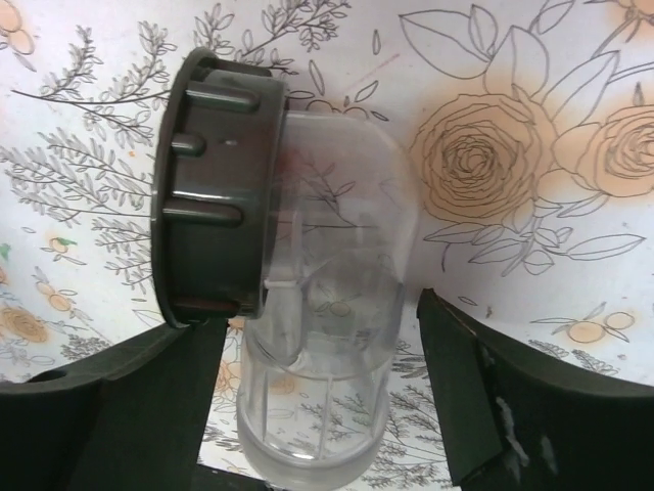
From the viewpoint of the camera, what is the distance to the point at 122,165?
148mm

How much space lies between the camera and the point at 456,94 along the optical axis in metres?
0.11

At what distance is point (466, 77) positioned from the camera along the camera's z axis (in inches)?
4.17

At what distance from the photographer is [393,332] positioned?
0.15m

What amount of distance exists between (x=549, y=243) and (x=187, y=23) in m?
0.13

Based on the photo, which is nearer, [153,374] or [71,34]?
[153,374]

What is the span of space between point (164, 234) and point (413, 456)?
0.620ft

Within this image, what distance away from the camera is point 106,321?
0.678 ft

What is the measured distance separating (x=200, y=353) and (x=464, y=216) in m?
0.09

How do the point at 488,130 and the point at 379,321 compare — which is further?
the point at 379,321

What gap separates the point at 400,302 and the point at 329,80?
8.0cm

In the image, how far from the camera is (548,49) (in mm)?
98

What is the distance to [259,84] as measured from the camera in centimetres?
8.8

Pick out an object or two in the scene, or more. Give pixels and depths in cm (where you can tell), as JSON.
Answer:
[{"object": "clear elbow", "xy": [327, 338]}, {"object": "ribbed nut", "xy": [209, 194], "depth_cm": 8.2}]

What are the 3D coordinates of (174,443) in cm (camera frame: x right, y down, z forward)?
(-3.7, 4.7, 9.7)

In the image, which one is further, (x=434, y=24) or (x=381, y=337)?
(x=381, y=337)

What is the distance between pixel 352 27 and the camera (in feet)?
0.35

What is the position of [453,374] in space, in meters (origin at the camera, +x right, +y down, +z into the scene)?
(0.034, 0.034, 0.108)
